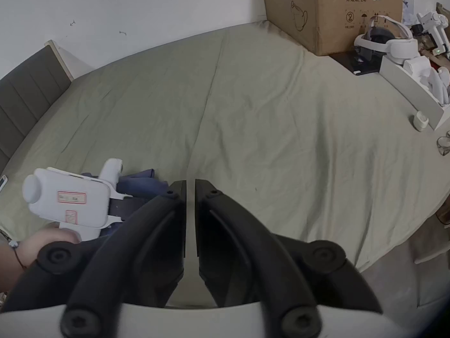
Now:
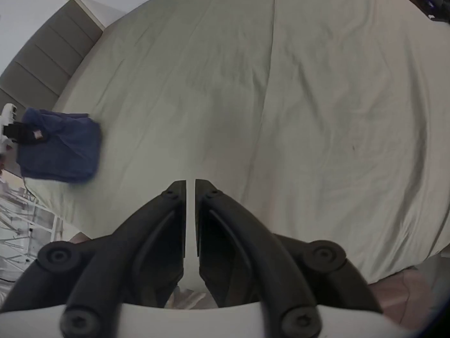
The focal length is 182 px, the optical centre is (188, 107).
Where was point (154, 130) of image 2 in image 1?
hidden
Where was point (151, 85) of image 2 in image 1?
[109, 141]
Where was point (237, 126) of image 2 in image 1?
[169, 176]
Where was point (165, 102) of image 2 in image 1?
[119, 156]
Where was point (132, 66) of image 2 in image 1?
[95, 122]
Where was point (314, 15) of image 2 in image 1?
[242, 89]
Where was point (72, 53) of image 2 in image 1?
[41, 99]
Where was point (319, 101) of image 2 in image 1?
[231, 157]
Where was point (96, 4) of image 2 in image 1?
[69, 55]
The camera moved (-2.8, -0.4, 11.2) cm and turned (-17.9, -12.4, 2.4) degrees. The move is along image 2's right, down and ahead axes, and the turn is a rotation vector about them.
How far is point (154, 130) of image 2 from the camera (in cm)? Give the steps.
Match in image 1: hidden, so can't triangulate
Depth ≈ 34.0 cm
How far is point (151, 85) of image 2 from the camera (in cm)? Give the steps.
Match in image 1: (109, 141)
Lens distortion: too large to triangulate
Depth ≈ 42.6 cm
